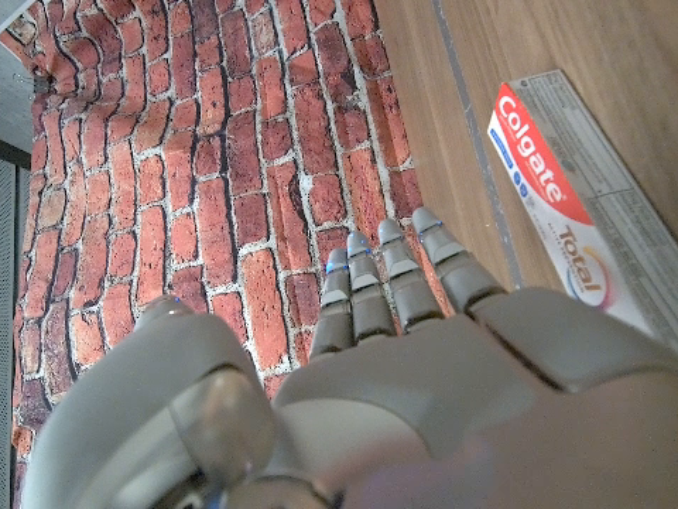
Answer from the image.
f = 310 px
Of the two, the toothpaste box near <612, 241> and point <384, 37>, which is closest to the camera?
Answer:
The toothpaste box near <612, 241>
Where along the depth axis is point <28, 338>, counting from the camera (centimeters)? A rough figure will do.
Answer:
Approximately 57 cm
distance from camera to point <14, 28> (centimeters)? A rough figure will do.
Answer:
Approximately 82 cm
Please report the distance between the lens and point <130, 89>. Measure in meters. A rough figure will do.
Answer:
Approximately 0.75 m
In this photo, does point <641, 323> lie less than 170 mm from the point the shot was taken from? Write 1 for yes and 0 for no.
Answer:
1
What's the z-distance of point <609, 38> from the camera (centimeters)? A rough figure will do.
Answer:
Approximately 14 cm
